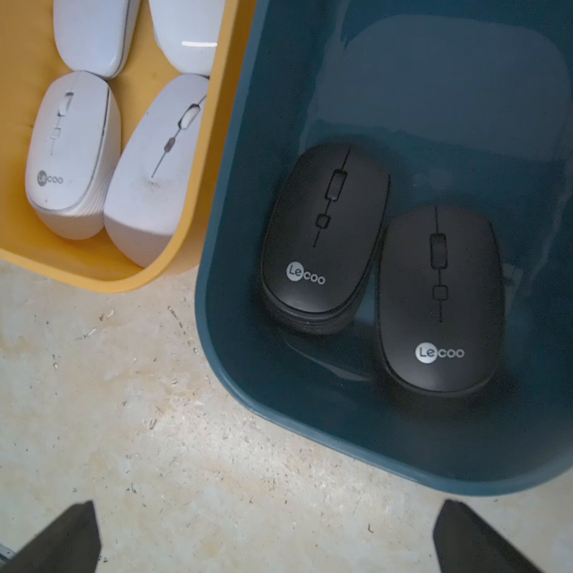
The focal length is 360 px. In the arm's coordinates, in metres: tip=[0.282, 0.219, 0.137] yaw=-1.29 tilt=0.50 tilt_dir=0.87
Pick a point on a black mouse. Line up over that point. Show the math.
Black mouse: at (441, 273)
Where the gripper would land: (312, 426)
Offset right in the picture ≈ 0.052 m
Offset up in the picture ≈ 0.062 m
Picture right, in the arm's axes = (cos(yaw), sin(yaw)) = (cos(-1.29), sin(-1.29)) = (0.277, -0.961)
Picture up, in the arm's axes = (-sin(yaw), cos(yaw)) = (0.961, 0.277)
Move = offset right * picture right + offset up * picture up = 0.052 * (0.277, -0.961) + 0.062 * (0.961, 0.277) = (0.074, -0.033) m
New position = tip + move = (0.282, 0.219) + (0.074, -0.033) = (0.356, 0.186) m
Length of the move = sqrt(0.074^2 + (-0.033)^2) = 0.081 m
Lined up already (within 0.02 m)? 0.081 >= 0.02, so no
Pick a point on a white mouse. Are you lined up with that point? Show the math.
White mouse: at (144, 204)
Where the gripper would land: (312, 426)
Offset right in the picture ≈ -0.106 m
Offset up in the picture ≈ 0.098 m
Picture right, in the arm's axes = (cos(yaw), sin(yaw)) = (cos(-1.29), sin(-1.29)) = (0.277, -0.961)
Picture up, in the arm's axes = (-sin(yaw), cos(yaw)) = (0.961, 0.277)
Move = offset right * picture right + offset up * picture up = -0.106 * (0.277, -0.961) + 0.098 * (0.961, 0.277) = (0.065, 0.129) m
New position = tip + move = (0.282, 0.219) + (0.065, 0.129) = (0.347, 0.348) m
Length of the move = sqrt(0.065^2 + 0.129^2) = 0.144 m
Lined up (within 0.02 m)? 0.144 >= 0.02, so no
